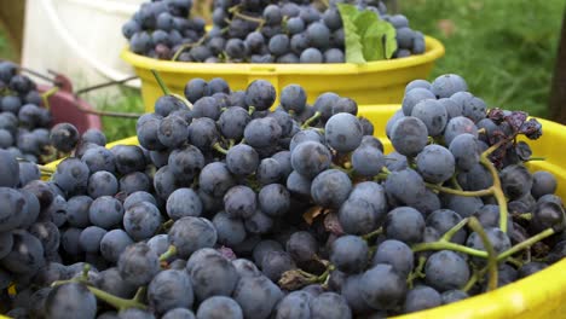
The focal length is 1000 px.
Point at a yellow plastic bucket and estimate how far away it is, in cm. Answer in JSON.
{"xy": [305, 75], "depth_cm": 123.0}
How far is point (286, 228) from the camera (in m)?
0.88
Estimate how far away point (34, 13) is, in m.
1.83
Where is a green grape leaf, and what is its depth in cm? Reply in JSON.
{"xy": [379, 41], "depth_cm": 127.8}
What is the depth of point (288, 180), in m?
0.85
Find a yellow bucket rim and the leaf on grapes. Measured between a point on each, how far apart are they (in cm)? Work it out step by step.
Yellow bucket rim: at (287, 68), depth ≈ 122.9 cm
Leaf on grapes: at (351, 34), depth ≈ 125.8 cm
Difference in the image plane ≈ 9.3 cm
Depth difference = 125.8 − 122.9 = 2.9 cm
Straight-line distance = √(difference in the image plane² + depth difference²) = √(9.3² + 2.9²) = 9.7 cm
